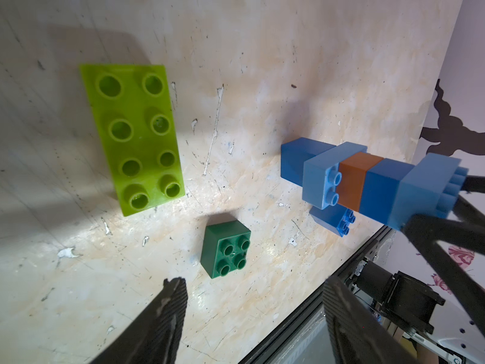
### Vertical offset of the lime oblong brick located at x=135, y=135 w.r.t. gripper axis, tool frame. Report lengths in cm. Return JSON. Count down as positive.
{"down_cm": -6.1}

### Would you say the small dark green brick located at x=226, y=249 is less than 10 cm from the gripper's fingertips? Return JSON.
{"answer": true}

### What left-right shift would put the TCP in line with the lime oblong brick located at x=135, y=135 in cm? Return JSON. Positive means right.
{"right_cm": -5.3}

